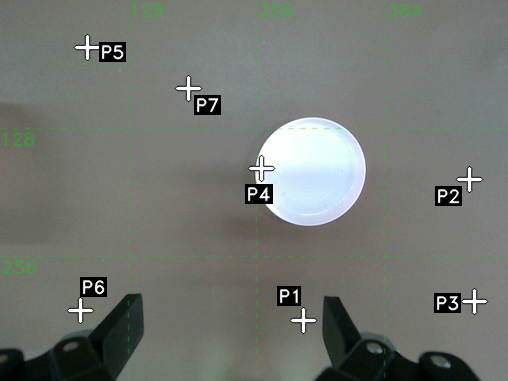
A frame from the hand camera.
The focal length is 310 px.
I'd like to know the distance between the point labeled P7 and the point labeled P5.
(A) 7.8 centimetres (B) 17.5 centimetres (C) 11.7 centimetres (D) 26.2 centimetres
(B)
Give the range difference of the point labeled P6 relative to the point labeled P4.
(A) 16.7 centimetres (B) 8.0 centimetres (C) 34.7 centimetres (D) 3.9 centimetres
(B)
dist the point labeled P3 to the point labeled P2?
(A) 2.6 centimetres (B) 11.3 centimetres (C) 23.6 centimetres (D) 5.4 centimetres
(C)
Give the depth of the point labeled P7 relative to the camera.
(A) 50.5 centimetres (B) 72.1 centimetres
(A)
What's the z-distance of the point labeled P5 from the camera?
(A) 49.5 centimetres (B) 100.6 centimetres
(A)
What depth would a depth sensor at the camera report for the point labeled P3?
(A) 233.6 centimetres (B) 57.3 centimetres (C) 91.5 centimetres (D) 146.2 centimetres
(B)
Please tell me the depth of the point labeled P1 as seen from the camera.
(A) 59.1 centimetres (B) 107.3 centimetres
(A)
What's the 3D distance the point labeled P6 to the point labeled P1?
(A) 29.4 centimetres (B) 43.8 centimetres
(B)
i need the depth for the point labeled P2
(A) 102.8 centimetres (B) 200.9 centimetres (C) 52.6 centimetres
(C)
